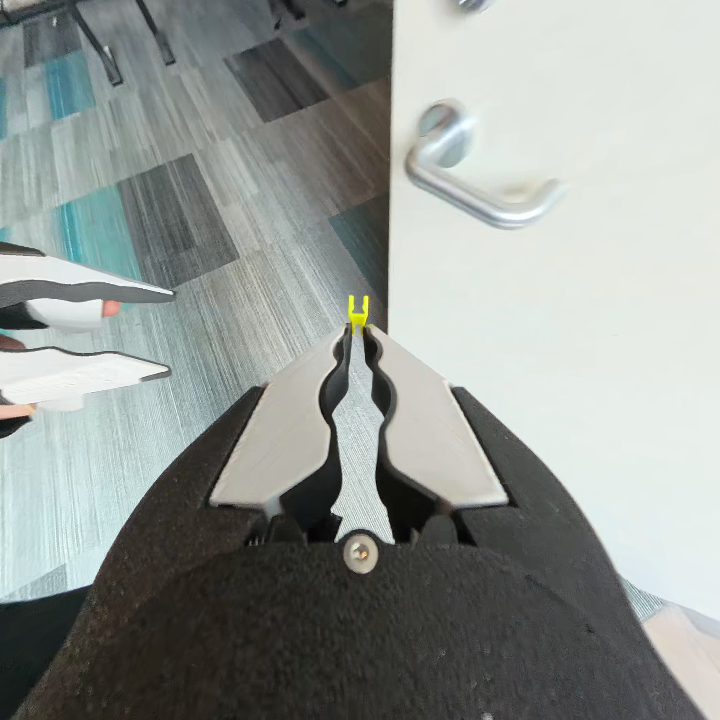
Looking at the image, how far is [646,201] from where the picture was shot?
0.217m

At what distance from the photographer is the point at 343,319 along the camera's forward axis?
1270mm

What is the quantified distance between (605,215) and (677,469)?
37.6 cm

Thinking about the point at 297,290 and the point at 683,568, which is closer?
the point at 683,568

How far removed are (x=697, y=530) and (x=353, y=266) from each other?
1.263 meters

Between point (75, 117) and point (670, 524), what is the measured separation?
3.440 meters

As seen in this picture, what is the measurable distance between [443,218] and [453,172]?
0.232 ft

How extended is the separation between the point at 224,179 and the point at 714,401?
204.3 centimetres

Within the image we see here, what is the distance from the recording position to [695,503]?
0.422 meters

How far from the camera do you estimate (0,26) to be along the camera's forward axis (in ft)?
8.780

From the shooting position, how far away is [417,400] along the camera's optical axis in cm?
9.2

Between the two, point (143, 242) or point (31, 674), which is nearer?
point (31, 674)

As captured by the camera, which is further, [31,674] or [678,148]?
[31,674]

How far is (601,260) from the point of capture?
0.884 feet

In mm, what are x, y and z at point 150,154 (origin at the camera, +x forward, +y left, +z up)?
(1806, 1250, 1230)

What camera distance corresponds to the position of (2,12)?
261.6 centimetres

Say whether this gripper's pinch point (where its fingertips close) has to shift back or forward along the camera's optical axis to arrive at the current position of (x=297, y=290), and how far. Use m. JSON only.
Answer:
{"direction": "forward", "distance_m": 1.196}

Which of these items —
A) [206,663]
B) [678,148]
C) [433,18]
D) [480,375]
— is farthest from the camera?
[480,375]

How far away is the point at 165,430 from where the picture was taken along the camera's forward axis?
115.0 centimetres

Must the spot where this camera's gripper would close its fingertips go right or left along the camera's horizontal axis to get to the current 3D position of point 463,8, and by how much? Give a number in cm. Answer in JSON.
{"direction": "right", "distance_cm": 7.0}

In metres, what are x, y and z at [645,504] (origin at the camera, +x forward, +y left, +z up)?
(0.508, -0.481, -0.244)

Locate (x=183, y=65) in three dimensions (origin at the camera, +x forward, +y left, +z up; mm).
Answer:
(2179, 1270, 2128)

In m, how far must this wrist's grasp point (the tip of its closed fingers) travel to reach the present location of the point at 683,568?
0.859

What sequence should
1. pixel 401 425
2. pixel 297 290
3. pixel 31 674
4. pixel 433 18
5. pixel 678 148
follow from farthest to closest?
1. pixel 297 290
2. pixel 31 674
3. pixel 433 18
4. pixel 678 148
5. pixel 401 425

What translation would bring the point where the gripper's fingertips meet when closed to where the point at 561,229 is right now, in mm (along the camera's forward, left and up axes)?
(120, -182, 103)

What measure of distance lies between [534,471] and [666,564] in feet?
2.912

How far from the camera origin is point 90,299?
18.5cm
